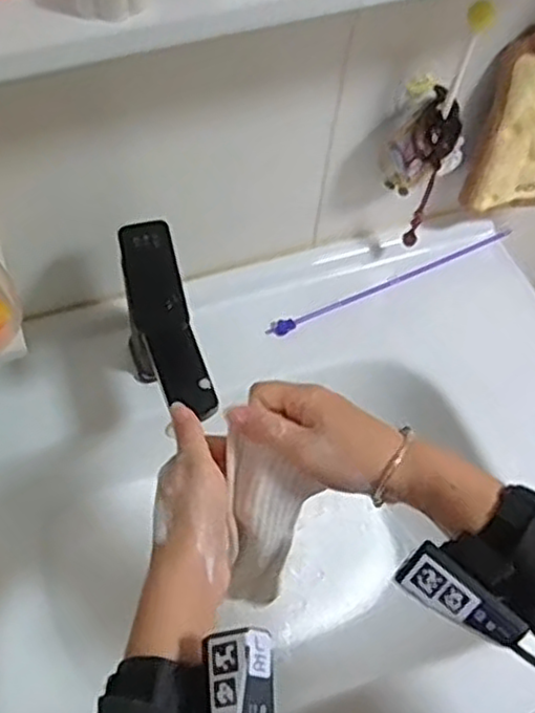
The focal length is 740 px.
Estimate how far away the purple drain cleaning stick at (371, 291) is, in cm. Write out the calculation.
Opposite edges: (267, 333), (503, 237)
Actual size ~ 26.5 cm
Size in the image = sqrt((503 - 267)**2 + (333 - 237)**2) = 255 px
Distance = focal length * actual size / size in the image = 740 * 26.5 / 255 = 76.9 cm
